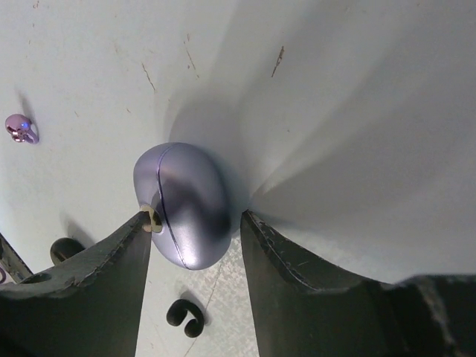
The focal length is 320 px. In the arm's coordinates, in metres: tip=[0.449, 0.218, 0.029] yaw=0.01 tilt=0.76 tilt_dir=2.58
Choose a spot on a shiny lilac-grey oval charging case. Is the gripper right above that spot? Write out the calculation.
Shiny lilac-grey oval charging case: at (178, 182)
Where the gripper would land: (196, 216)
Gap right in the image ≈ -0.004 m
Gap up in the image ≈ 0.020 m
Image right, in the arm's axes = (cos(yaw), sin(yaw)) = (cos(0.01), sin(0.01)) = (1.000, 0.010)
Image up, in the arm's axes = (-sin(yaw), cos(yaw)) = (-0.010, 1.000)
Move = gap right · image right + gap up · image up = -0.004 · (1.000, 0.010) + 0.020 · (-0.010, 1.000) = (-0.004, 0.020) m
New position = tip + move = (0.449, 0.218) + (-0.004, 0.020) = (0.445, 0.238) m
Distance to move = √((-0.004)² + 0.020²) = 0.02040 m
Lined up (within 0.02 m)? 0.02040 ≥ 0.02, so no
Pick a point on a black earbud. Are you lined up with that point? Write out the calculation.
Black earbud: at (182, 306)
Where the gripper would land: (196, 216)
Gap right in the image ≈ -0.023 m
Gap up in the image ≈ -0.092 m
Image right, in the arm's axes = (cos(yaw), sin(yaw)) = (cos(0.01), sin(0.01)) = (1.000, 0.010)
Image up, in the arm's axes = (-sin(yaw), cos(yaw)) = (-0.010, 1.000)
Move = gap right · image right + gap up · image up = -0.023 · (1.000, 0.010) + (-0.092) · (-0.010, 1.000) = (-0.022, -0.092) m
New position = tip + move = (0.449, 0.218) + (-0.022, -0.092) = (0.427, 0.126) m
Distance to move = √((-0.022)² + (-0.092)²) = 0.095 m
Lined up (within 0.02 m)? 0.095 ≥ 0.02, so no
